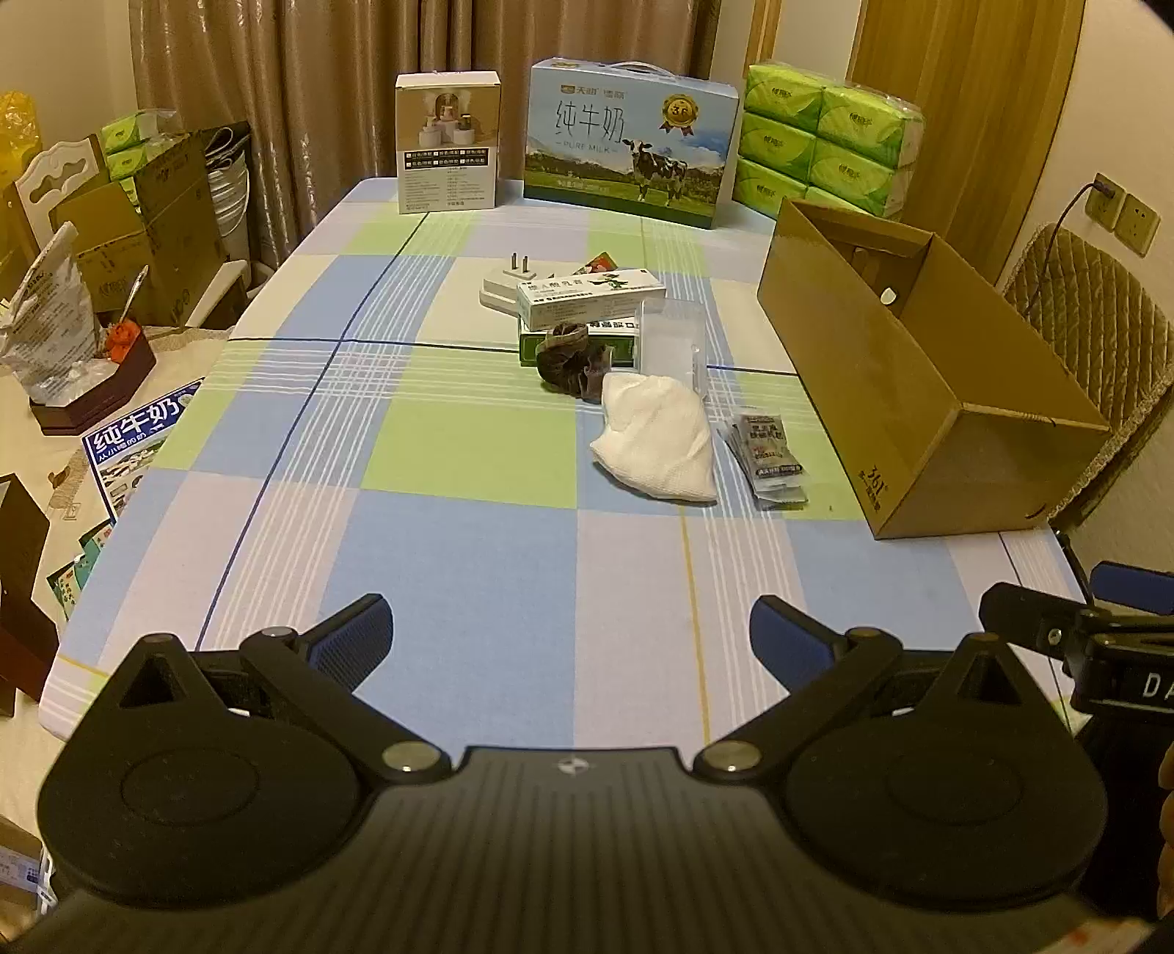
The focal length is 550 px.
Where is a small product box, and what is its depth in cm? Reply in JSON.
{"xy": [446, 114], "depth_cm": 56.3}
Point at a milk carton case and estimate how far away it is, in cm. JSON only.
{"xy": [625, 137], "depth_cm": 62.5}
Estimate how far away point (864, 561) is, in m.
0.34
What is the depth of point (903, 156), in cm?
55.9
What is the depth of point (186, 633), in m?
0.26
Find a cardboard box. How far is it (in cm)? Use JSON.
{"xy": [960, 425], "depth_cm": 27.2}
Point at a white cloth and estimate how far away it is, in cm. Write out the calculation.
Location: (654, 445)
Edge pixels: (650, 495), (663, 376)
Apparent size = √((663 − 650)² + (495 − 376)²) = 120 px
True size ≈ 8.3 cm
Depth = focal length × true size ÷ apparent size = 550 × 8.3 ÷ 120 = 38.0 cm
